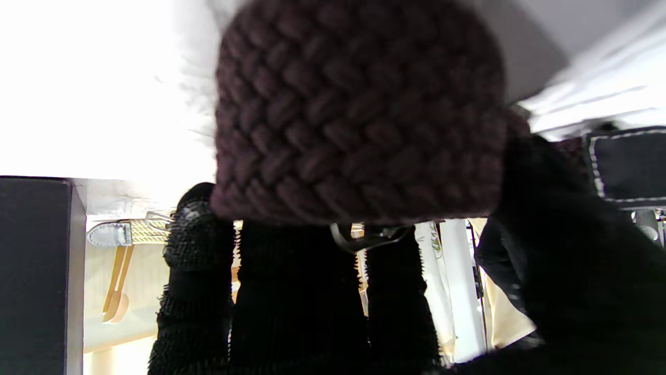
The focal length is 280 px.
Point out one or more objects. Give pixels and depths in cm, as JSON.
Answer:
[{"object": "box wall", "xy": [34, 270], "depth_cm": 11.6}, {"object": "rolled dark brown braided belt", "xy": [359, 109], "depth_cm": 4.7}]

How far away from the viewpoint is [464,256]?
2018 mm

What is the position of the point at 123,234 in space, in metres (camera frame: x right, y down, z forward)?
(-0.216, 0.047, 0.302)

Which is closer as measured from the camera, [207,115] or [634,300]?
[634,300]

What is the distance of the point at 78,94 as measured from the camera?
0.066 metres

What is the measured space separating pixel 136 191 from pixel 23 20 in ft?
0.485

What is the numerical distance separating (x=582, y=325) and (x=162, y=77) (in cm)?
10.0

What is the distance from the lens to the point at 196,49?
0.054 meters

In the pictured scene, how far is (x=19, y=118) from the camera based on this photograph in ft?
0.241

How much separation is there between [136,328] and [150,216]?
13.35 inches

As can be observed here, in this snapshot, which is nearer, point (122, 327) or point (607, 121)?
point (607, 121)

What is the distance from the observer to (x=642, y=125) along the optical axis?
0.131m

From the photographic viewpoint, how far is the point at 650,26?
0.060 m

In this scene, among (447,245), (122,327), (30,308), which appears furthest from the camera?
(447,245)

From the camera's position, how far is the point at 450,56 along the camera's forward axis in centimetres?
4.8

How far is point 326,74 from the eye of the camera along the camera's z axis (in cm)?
4.5

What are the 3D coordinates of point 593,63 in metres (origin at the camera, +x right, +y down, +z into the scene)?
(0.072, -0.034, 0.074)
